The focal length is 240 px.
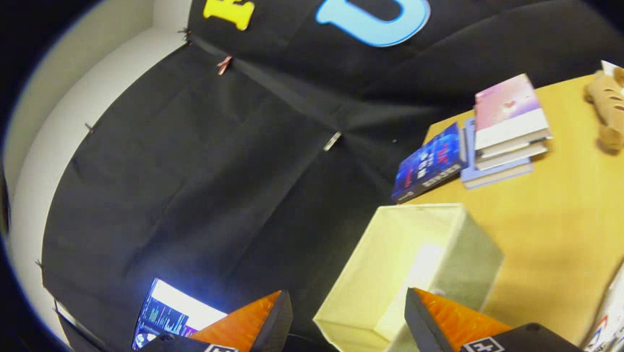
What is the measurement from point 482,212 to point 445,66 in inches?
21.74

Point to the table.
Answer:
(573, 212)

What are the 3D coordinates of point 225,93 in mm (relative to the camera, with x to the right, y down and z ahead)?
(-472, -509, 1139)

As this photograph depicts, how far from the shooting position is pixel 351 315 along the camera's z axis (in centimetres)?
37.5

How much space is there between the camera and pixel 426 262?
0.407 m

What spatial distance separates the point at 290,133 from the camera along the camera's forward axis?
3.762 ft

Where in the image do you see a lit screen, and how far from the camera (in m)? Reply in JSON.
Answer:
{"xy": [171, 313], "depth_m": 0.608}

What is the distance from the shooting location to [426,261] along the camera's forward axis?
0.409 metres

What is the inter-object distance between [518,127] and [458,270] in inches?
12.76

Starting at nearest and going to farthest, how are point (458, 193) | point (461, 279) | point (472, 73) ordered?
point (461, 279) < point (458, 193) < point (472, 73)

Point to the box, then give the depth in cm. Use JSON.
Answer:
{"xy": [410, 277], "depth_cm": 41.6}

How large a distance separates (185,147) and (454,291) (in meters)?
1.158

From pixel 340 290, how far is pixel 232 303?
717 millimetres

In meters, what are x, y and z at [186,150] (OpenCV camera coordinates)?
(-0.599, -0.152, 1.010)

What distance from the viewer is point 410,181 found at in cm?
62.5

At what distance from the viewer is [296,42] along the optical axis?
85.4cm

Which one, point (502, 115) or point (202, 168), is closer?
point (502, 115)

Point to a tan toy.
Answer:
[614,111]

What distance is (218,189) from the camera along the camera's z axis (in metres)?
0.993

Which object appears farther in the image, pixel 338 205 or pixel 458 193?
pixel 338 205

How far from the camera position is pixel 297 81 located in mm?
1121
